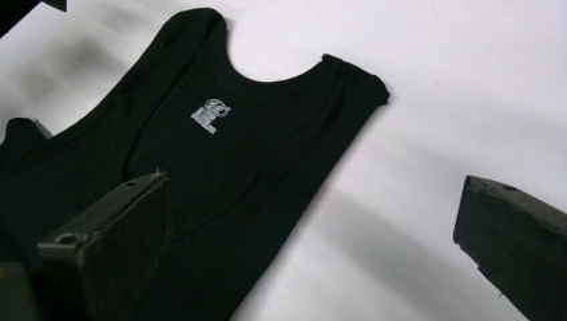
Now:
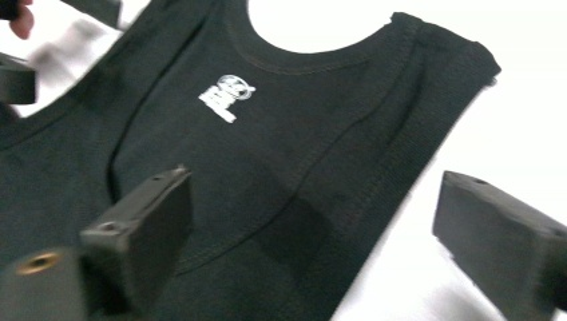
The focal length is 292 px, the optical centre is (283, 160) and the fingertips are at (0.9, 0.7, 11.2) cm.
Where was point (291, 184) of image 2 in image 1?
[252, 174]
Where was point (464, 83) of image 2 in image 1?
[365, 104]
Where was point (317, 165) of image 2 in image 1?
[268, 160]
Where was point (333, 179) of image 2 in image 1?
[278, 169]
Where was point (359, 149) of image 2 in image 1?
[295, 149]
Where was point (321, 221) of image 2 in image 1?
[271, 197]
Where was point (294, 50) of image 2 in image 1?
[259, 79]
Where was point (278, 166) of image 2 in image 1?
[244, 163]
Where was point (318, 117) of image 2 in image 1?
[272, 128]
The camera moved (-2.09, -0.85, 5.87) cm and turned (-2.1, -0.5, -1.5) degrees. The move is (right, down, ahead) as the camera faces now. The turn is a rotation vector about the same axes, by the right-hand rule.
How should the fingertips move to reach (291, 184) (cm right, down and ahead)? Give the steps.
Match in image 1: (252, 174)
Lens distortion: small
Without the rotation = (252, 174) rotated by (2.1, 0.5, 1.5) degrees = (254, 162)
Disparity in x = 254 - 291 = -37 px
Pixels from centre = 254 - 283 = -29 px
Depth = (focal length × move right - pixels from centre × move ahead) / disparity = (292 × (-2.09) - (-29) × 5.87) / (-37) = (-610.28 - (-170.23)) / (-37) = -440.05 / (-37) = 11.9 cm
Right of the camera = (x - centre x) × depth / focal length = (291 - 283) × 11.9 / 292 = 0.3 cm
Down from the camera = (y - centre y) × depth / focal length = (184 - 160) × 11.9 / 292 = 1.0 cm
From the fingertips = (right, down, depth) - fingertips = (0.3, 1.0, 11.9) - (0.9, 0.7, 11.2) = (-0.6, 0.3, 0.7) cm
Would the fingertips close on that exact spot? maybe
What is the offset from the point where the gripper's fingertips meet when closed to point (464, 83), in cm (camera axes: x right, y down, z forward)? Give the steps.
Match in image 1: (365, 104)
Lens distortion: small
Without the rotation = (365, 104) rotated by (2.1, 0.5, 1.5) degrees = (370, 95)
Disparity in x = 370 - 464 = -94 px
Pixels from centre = 370 - 283 = 87 px
Depth = (focal length × move right - pixels from centre × move ahead) / disparity = (292 × (-2.09) - 87 × 5.87) / (-94) = (-610.28 - 510.69) / (-94) = -1120.97 / (-94) = 11.9 cm
Right of the camera = (x - centre x) × depth / focal length = (464 - 283) × 11.9 / 292 = 7.4 cm
Down from the camera = (y - centre y) × depth / focal length = (83 - 160) × 11.9 / 292 = -3.1 cm
From the fingertips = (right, down, depth) - fingertips = (7.4, -3.1, 11.9) - (0.9, 0.7, 11.2) = (6.5, -3.8, 0.7) cm
Would the fingertips close on that exact spot? no
